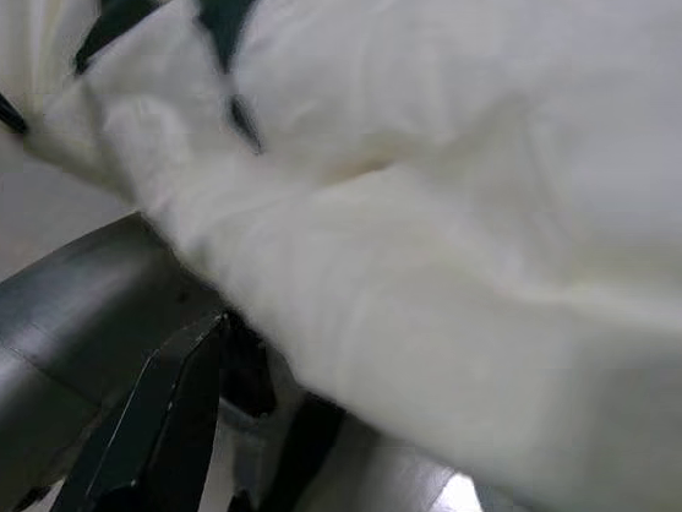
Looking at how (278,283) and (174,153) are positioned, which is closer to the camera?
(278,283)

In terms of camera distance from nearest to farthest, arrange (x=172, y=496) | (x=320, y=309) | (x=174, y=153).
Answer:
(x=172, y=496), (x=320, y=309), (x=174, y=153)

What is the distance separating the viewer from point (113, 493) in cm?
6.8

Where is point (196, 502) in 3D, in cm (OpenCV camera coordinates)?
(-2.5, 4.3, 8.6)

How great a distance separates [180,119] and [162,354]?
0.12 metres

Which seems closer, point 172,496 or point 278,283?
point 172,496

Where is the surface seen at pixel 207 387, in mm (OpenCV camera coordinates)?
(-26, 26, 95)

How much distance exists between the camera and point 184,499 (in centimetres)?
8.1

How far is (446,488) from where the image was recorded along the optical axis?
0.57 meters

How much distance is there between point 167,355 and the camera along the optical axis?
91 mm

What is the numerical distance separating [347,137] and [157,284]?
16.5 cm

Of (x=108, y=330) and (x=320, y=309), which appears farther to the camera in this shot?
(x=108, y=330)

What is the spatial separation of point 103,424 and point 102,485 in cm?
1.2

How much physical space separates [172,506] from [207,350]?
0.096ft

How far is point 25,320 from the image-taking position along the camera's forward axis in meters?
0.22

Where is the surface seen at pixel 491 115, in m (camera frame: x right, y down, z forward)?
(0.031, -0.029, 0.102)

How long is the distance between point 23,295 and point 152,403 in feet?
0.63

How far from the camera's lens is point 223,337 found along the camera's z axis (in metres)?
0.10

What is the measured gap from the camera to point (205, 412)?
0.09 metres

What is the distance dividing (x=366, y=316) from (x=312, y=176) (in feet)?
0.19

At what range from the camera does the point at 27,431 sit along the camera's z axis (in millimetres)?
210

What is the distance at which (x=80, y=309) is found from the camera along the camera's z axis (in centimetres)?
23.3

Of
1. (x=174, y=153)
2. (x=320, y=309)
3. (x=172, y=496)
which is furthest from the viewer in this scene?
(x=174, y=153)
